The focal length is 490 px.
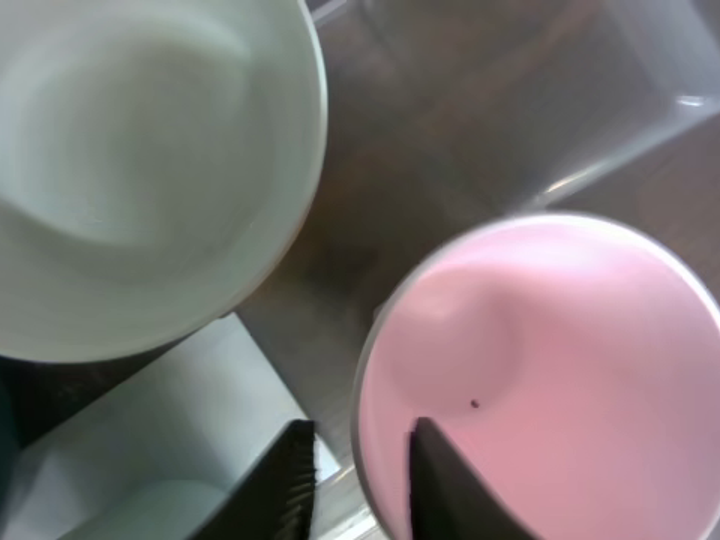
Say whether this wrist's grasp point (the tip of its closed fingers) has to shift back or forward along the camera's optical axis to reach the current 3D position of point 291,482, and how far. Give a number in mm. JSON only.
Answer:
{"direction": "back", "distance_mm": 24}

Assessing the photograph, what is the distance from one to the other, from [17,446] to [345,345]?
0.388 feet

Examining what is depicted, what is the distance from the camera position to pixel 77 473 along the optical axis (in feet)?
0.56

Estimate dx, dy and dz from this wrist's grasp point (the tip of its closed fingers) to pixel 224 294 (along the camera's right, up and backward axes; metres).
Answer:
(-0.032, 0.028, -0.029)

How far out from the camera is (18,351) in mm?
109

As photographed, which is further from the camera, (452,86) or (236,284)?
(452,86)

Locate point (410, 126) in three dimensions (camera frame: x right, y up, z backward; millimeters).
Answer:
(19, 55, -186)

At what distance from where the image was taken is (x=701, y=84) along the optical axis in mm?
194

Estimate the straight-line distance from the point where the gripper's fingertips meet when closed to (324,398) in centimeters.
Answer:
8.6

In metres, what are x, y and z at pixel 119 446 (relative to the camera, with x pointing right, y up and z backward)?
(-0.087, -0.064, -0.173)

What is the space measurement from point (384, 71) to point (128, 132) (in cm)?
9.5

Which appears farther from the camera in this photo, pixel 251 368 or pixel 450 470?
pixel 251 368

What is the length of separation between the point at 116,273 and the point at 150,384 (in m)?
0.04

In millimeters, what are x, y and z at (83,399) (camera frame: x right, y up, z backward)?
(-100, -47, -173)

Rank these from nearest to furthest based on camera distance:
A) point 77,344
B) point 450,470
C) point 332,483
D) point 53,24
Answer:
point 450,470, point 77,344, point 53,24, point 332,483

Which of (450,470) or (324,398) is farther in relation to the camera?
(324,398)

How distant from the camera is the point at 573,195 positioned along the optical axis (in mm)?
190

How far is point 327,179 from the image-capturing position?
18.3 centimetres

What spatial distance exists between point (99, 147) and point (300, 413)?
0.12 metres

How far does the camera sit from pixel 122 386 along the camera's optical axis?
17.4 cm

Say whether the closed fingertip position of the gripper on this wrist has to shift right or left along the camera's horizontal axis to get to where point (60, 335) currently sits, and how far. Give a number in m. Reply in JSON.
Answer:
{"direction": "left", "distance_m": 0.071}

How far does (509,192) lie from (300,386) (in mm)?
108

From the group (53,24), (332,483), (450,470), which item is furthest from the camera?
(332,483)

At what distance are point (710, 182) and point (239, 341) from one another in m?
0.19

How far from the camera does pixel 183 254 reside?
0.522ft

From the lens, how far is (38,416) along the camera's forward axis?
17.2 centimetres

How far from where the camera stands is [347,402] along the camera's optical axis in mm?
180
